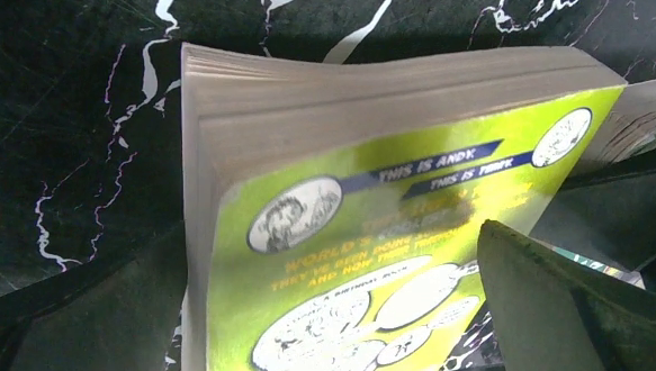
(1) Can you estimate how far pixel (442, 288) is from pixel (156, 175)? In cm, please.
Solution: 10.9
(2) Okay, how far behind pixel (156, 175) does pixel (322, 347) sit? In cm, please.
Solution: 3.1
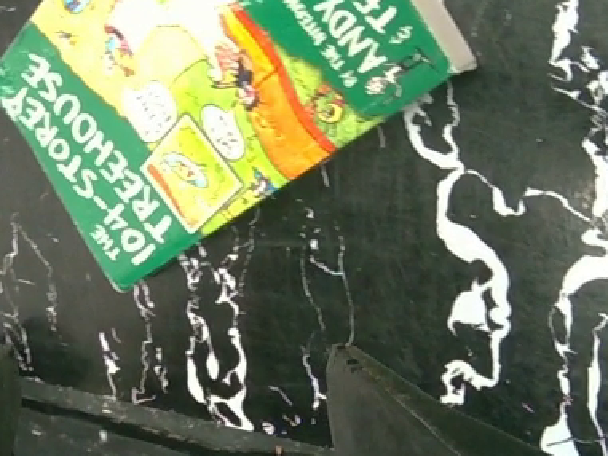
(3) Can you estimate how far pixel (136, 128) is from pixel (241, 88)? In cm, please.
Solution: 5.9
